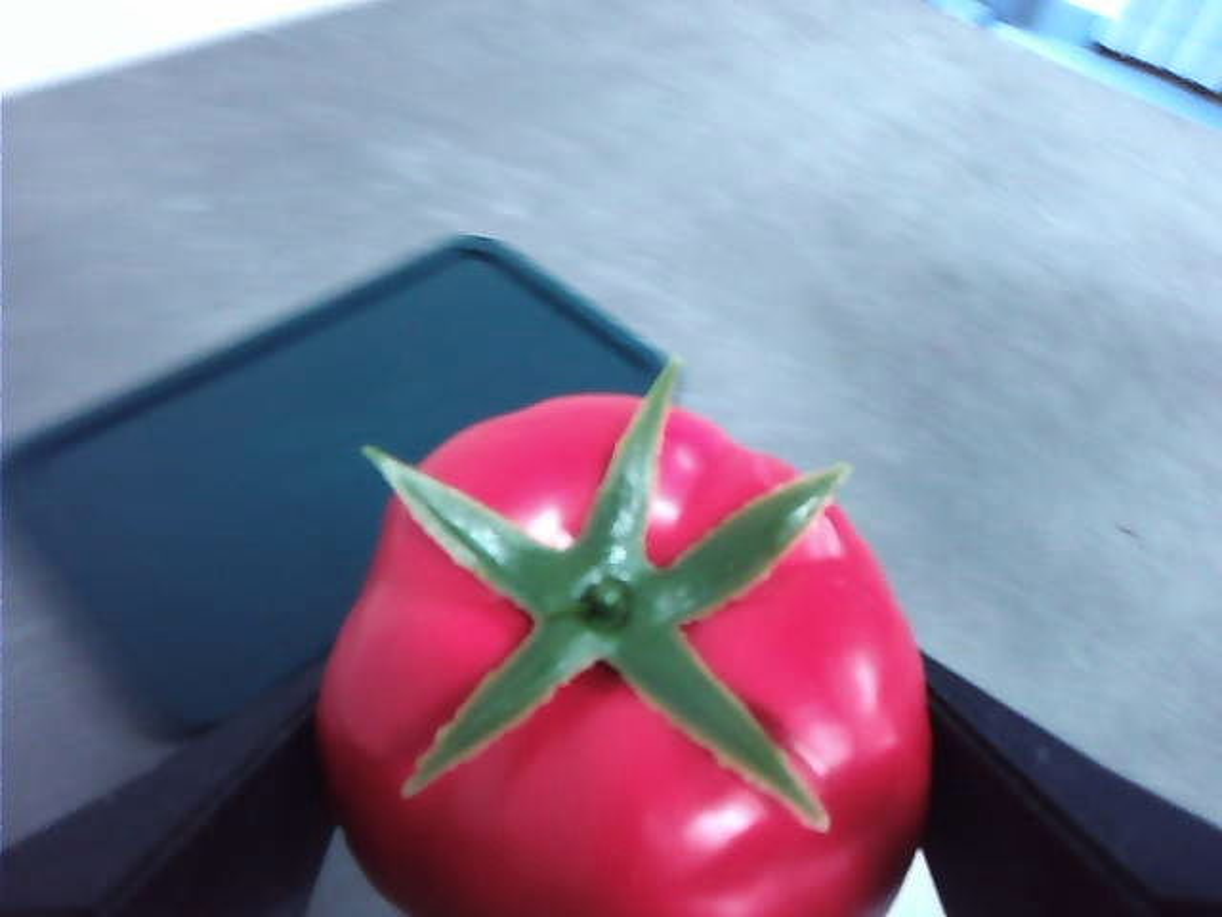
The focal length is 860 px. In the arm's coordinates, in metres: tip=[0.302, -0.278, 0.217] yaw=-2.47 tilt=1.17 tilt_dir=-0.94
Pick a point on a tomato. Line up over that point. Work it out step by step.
Tomato: pixel (621, 669)
Where the gripper would land: (632, 667)
Offset right in the picture ≈ -0.003 m
Offset up in the picture ≈ -0.015 m
Picture right, in the arm's axes = (cos(yaw), sin(yaw)) = (cos(-2.47), sin(-2.47)) = (-0.783, -0.622)
Picture up, in the arm's axes = (-sin(yaw), cos(yaw)) = (0.622, -0.783)
Move = offset right × picture right + offset up × picture up = -0.003 × (-0.783, -0.622) + (-0.015) × (0.622, -0.783) = (-0.007, 0.014) m
Goal = tip + move = (0.302, -0.278) + (-0.007, 0.014) = (0.295, -0.264) m
Length of the move = √((-0.007)² + 0.014²) = 0.016 m
Already lined up (within 0.02 m)? 0.016 < 0.02, so yes
